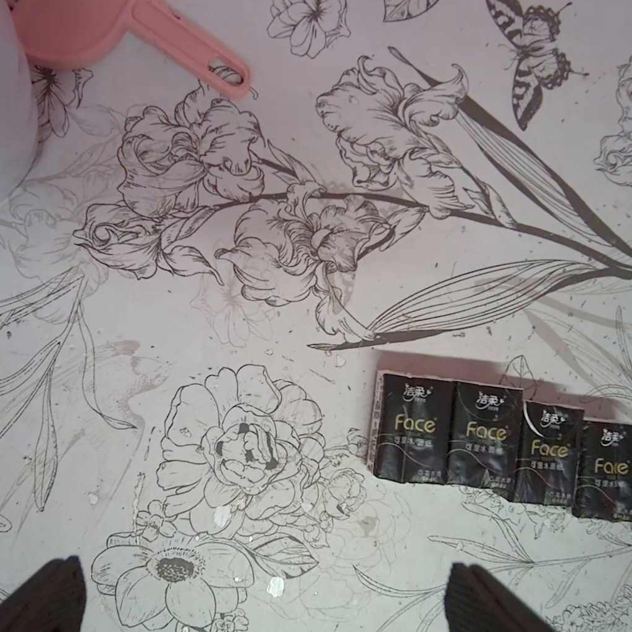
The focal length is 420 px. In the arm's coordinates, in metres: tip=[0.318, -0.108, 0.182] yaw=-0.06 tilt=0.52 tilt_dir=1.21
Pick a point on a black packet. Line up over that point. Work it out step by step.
Black packet: at (606, 474)
Where the gripper would land: (227, 444)
Gap right in the picture: about 0.248 m
Gap up in the picture: about -0.023 m
Picture right, in the arm's axes = (cos(yaw), sin(yaw)) = (cos(-0.06), sin(-0.06)) = (0.998, -0.060)
Picture up, in the arm's axes = (-sin(yaw), cos(yaw)) = (0.060, 0.998)
Move = gap right * picture right + gap up * picture up = 0.248 * (0.998, -0.060) + (-0.023) * (0.060, 0.998) = (0.246, -0.038) m
Target = tip + move = (0.318, -0.108) + (0.246, -0.038) = (0.564, -0.146) m
Distance to move = sqrt(0.246^2 + (-0.038)^2) = 0.249 m
Already lined up (within 0.02 m)? 0.249 >= 0.02, so no
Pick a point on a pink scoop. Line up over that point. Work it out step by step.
Pink scoop: at (71, 21)
Where the gripper would land: (227, 444)
Gap right in the picture: about -0.090 m
Gap up in the picture: about 0.236 m
Picture right, in the arm's axes = (cos(yaw), sin(yaw)) = (cos(-0.06), sin(-0.06)) = (0.998, -0.060)
Picture up, in the arm's axes = (-sin(yaw), cos(yaw)) = (0.060, 0.998)
Move = gap right * picture right + gap up * picture up = -0.090 * (0.998, -0.060) + 0.236 * (0.060, 0.998) = (-0.076, 0.241) m
Target = tip + move = (0.318, -0.108) + (-0.076, 0.241) = (0.242, 0.133) m
Distance to move = sqrt((-0.076)^2 + 0.241^2) = 0.253 m
Already lined up (within 0.02 m)? 0.253 >= 0.02, so no
